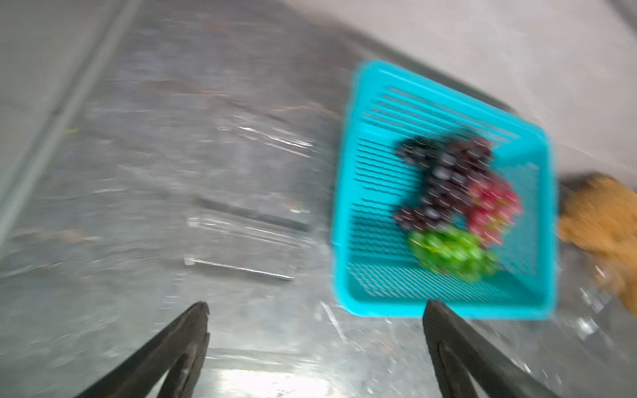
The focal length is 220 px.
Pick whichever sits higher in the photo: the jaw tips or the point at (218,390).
The jaw tips are higher in the photo.
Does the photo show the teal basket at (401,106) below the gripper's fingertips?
No.
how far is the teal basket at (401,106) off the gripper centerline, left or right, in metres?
The arm's lateral step to align the jaws with the teal basket at (401,106) is 0.115 m right.
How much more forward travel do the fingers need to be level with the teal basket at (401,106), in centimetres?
Projected onto the approach axis, the distance from the fingertips to the teal basket at (401,106) comes to 25.7 cm.
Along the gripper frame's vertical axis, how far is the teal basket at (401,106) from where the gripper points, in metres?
The up/down move of the end effector in its own frame that lines it up with the teal basket at (401,106) is 0.046 m up.
